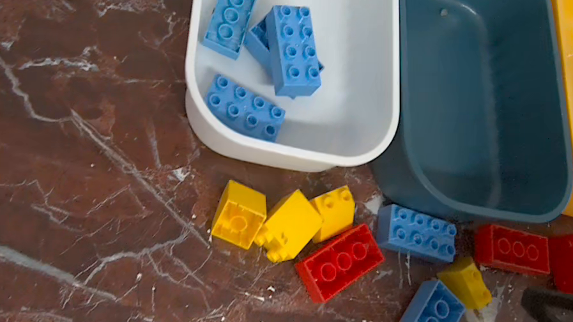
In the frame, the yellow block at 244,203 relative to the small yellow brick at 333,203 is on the left.
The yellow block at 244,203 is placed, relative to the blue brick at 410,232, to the left in this shot.
